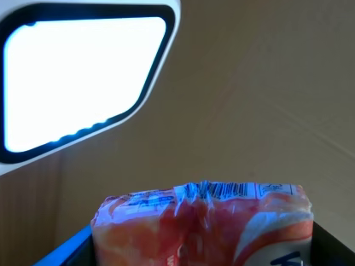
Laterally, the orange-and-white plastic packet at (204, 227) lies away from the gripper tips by 0.1 cm to the right.
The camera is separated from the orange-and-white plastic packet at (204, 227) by 7.6 cm.
